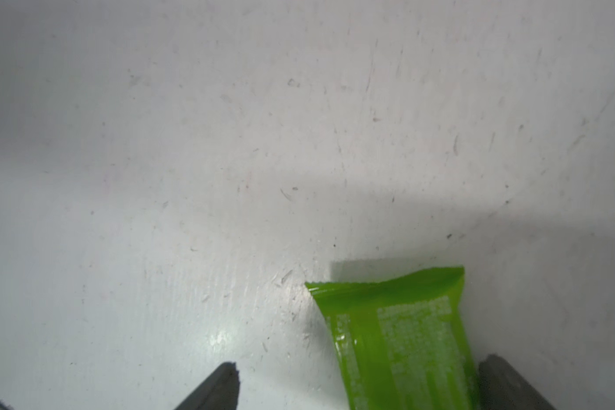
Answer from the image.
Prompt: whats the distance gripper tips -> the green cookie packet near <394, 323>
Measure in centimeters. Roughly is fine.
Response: 2

